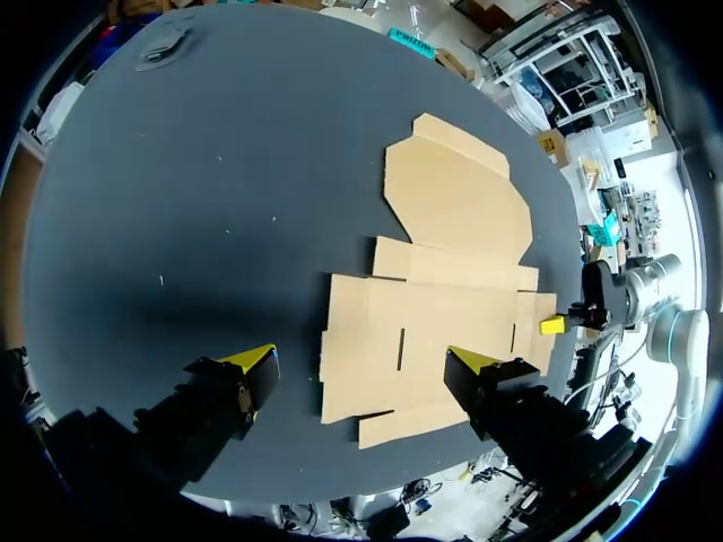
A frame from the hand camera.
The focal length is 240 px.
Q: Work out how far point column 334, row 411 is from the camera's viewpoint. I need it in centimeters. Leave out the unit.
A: 19
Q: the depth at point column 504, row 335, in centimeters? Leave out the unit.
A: 28
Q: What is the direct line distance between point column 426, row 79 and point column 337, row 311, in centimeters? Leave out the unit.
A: 36
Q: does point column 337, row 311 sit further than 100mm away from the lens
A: Yes.
